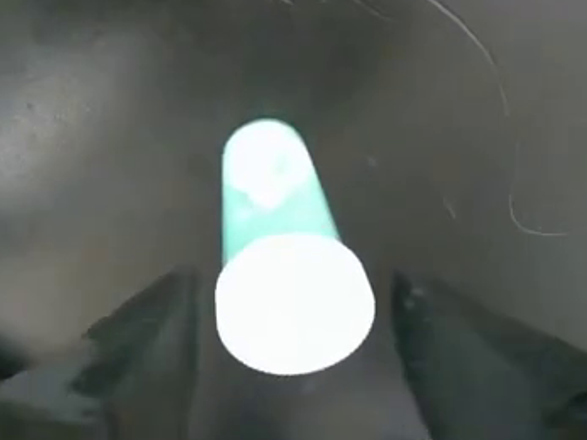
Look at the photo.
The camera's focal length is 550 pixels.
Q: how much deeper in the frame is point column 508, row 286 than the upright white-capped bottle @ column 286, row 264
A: Approx. 9.3cm
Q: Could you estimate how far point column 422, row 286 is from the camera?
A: Approx. 9.6cm
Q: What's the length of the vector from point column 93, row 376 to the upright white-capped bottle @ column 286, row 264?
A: Approx. 4.8cm
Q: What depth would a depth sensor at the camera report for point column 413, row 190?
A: Approx. 17.0cm
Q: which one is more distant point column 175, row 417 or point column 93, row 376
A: Point column 175, row 417
